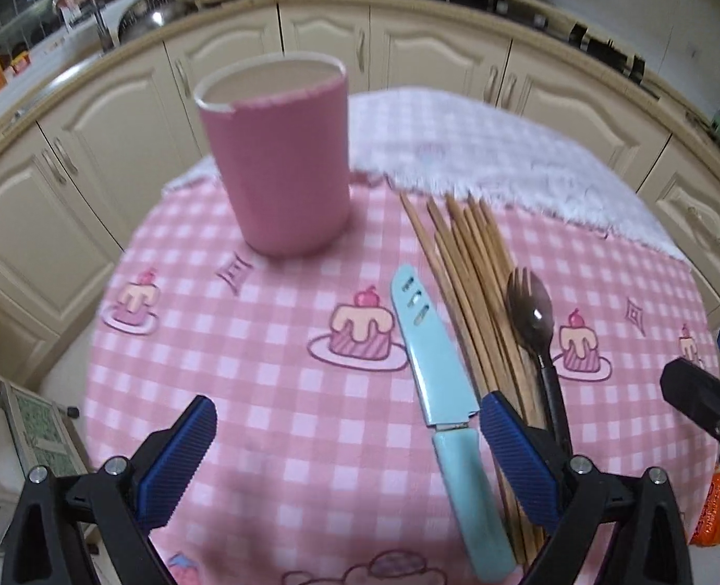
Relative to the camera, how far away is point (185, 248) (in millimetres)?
209

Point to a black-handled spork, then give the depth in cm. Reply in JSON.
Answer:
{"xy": [534, 322], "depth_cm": 16.4}

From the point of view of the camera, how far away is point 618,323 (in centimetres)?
18.2

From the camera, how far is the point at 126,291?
189 millimetres

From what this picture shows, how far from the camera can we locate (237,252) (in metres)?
0.207

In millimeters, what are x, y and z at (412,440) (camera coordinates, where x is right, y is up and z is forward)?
(27, -74, 148)

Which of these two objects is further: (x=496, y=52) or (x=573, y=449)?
(x=496, y=52)

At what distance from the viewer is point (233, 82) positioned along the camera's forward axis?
0.489ft

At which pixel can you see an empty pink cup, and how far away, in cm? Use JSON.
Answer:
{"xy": [281, 155], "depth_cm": 14.0}

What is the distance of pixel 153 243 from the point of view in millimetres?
213

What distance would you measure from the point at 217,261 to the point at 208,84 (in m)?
0.118

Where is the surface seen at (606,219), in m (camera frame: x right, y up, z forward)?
(0.232, 0.071, 0.231)

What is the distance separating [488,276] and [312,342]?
0.117 m

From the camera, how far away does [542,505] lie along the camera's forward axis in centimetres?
6.1

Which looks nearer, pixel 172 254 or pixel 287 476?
pixel 287 476

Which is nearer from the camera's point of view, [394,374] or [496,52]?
[394,374]

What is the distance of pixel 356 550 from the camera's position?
117mm

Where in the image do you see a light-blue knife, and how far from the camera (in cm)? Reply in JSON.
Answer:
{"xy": [441, 395], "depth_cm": 15.6}

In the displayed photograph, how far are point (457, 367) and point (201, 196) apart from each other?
9.20 inches

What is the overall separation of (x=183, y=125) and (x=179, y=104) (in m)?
0.084
